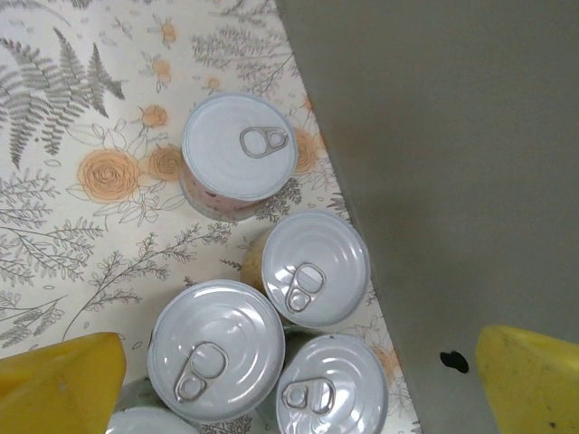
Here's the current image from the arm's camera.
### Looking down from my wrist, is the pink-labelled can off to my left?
Yes

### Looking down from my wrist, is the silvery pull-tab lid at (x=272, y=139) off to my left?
Yes

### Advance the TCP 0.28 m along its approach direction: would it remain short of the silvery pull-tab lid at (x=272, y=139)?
No

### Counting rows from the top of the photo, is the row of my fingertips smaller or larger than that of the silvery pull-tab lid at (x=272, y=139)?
Larger

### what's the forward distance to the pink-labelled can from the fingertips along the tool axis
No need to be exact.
0.15 m

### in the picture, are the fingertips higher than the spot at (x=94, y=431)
Yes

